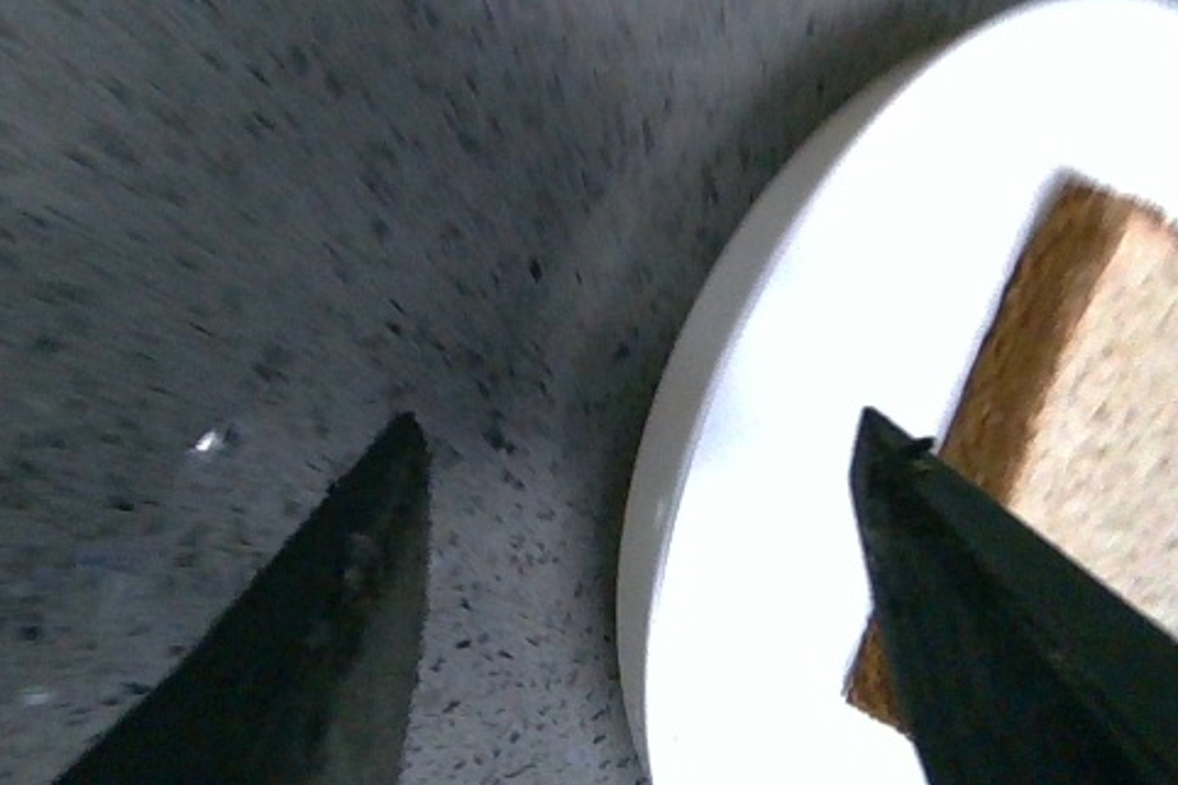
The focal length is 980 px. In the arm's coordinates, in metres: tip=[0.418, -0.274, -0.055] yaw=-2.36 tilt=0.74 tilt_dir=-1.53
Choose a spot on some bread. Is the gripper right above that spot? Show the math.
Bread: pixel (1171, 451)
Spot straight below the gripper: (475, 403)
Error right in the picture ~ 0.128 m
Error up in the picture ~ -0.012 m
Picture right, in the arm's axes = (cos(yaw), sin(yaw)) = (cos(-2.36), sin(-2.36)) = (-0.710, -0.704)
Picture up, in the arm's axes = (-sin(yaw), cos(yaw)) = (0.704, -0.710)
Move = error right * picture right + error up * picture up = 0.128 * (-0.710, -0.704) + (-0.012) * (0.704, -0.710) = (-0.099, -0.082) m
New position = tip + move = (0.418, -0.274) + (-0.099, -0.082) = (0.319, -0.356) m
Distance to move = sqrt((-0.099)**2 + (-0.082)**2) = 0.129 m
Lined up (within 0.02 m)? 0.129 >= 0.02, so no
